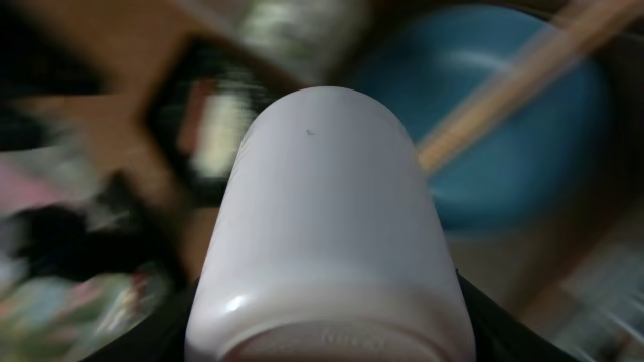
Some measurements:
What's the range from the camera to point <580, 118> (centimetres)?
25.9cm
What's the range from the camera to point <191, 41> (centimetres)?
57.4cm
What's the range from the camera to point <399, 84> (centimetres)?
33.9cm
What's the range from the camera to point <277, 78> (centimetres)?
44.8cm
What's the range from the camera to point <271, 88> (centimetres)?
44.9cm
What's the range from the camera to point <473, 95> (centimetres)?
30.6cm
